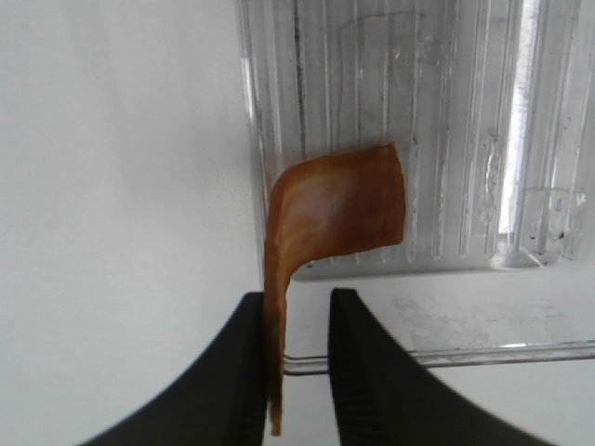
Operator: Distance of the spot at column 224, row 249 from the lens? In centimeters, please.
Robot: 19.2 centimeters.
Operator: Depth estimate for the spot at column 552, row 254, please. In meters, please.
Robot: 0.199 meters.
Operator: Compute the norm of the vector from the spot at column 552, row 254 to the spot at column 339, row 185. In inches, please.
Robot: 3.9 inches.
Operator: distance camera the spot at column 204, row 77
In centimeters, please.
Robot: 16.9 centimeters.
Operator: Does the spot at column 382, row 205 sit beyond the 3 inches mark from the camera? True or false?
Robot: True.
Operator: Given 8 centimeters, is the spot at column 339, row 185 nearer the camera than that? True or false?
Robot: False.
